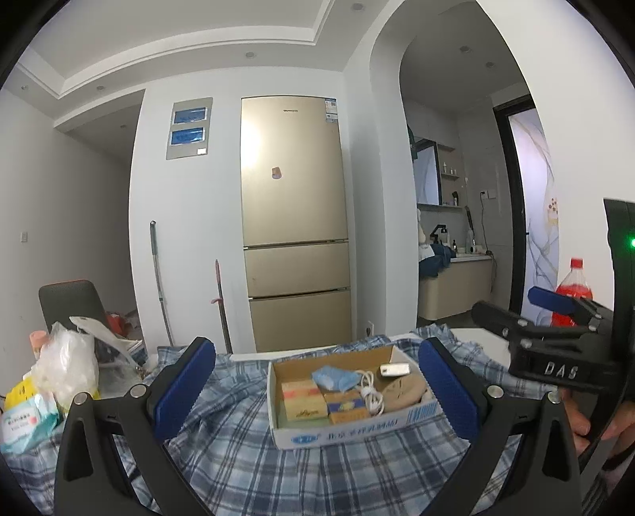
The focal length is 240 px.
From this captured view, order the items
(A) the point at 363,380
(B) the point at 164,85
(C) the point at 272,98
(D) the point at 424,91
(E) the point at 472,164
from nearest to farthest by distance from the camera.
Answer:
(A) the point at 363,380, (C) the point at 272,98, (B) the point at 164,85, (D) the point at 424,91, (E) the point at 472,164

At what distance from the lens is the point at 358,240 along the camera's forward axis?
1.749 meters

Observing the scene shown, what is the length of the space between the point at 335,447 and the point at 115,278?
3.605 m

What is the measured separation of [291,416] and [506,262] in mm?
2124

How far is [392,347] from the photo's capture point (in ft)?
1.458

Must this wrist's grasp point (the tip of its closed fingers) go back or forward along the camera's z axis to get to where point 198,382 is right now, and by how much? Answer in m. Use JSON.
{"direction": "back", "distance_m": 0.040}

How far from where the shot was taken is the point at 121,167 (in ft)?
8.405

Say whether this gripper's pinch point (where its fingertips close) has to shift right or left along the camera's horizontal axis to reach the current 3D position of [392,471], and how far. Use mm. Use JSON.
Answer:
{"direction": "right", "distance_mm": 84}

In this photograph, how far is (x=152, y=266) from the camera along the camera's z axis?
1.458m

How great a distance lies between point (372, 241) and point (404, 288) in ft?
1.187

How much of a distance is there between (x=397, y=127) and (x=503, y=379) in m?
1.507

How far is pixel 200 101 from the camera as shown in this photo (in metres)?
1.387

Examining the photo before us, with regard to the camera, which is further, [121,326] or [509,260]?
[121,326]

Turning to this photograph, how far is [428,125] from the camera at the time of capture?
1.815m

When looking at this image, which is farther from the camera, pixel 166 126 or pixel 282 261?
pixel 166 126

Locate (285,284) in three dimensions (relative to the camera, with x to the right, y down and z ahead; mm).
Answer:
(-154, 80, 1187)

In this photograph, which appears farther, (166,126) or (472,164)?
(472,164)

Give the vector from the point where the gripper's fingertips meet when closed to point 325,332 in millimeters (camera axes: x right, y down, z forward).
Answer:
(43, 307, 1127)

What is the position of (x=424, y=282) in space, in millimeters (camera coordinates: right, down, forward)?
(703, 96, 1505)

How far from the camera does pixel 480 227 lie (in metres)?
1.868

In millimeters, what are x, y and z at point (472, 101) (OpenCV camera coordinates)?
(1499, -1611, 1576)

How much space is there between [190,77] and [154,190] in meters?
1.010

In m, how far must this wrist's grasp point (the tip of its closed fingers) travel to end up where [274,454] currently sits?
0.226

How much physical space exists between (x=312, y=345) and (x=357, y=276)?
0.738 meters

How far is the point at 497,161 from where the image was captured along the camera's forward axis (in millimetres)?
1545

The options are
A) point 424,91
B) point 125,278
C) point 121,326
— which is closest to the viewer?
point 424,91

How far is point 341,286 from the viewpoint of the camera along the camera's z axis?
1.253 metres
